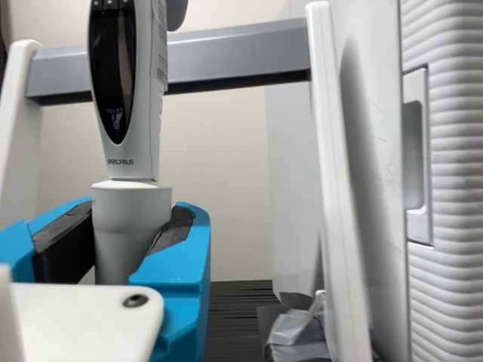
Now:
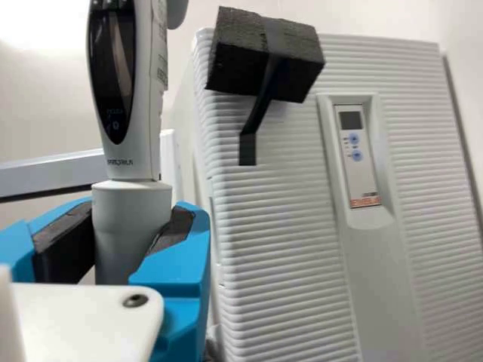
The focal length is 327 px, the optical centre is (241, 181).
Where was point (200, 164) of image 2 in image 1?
[375, 56]
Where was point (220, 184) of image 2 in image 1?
[450, 76]
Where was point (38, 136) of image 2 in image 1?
hidden
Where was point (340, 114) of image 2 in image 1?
out of view
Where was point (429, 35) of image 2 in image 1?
out of view
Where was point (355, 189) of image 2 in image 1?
out of view
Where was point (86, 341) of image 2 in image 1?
on the gripper
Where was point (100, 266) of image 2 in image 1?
on the gripper
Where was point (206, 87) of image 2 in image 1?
out of view
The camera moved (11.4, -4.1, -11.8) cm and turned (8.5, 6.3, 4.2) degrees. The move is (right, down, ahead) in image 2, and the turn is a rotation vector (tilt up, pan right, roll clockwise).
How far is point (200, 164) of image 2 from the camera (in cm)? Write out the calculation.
In image 1: (375, 56)
Lens distortion: small
With the camera's turn undone = (375, 56) rotated by (-8.5, -6.3, -4.2) degrees = (323, 105)
Disparity in x = 323 - 200 = 123 px
Pixels from centre = 323 - 241 = 82 px
Depth = (focal length · move right - pixels from centre · move ahead) / disparity = (327 · 11.4 - 82 · (-11.8)) / 123 = (3727.8 - (-967.6)) / 123 = 4695.4 / 123 = 38.2 cm
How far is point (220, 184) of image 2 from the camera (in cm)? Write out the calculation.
In image 1: (450, 76)
Lens distortion: small
With the camera's turn undone = (450, 76) rotated by (-8.5, -6.3, -4.2) degrees = (390, 120)
Disparity in x = 390 - 220 = 170 px
Pixels from centre = 390 - 241 = 149 px
Depth = (focal length · move right - pixels from centre · move ahead) / disparity = (327 · 11.4 - 149 · (-11.8)) / 170 = (3727.8 - (-1758.2)) / 170 = 5486 / 170 = 32.3 cm
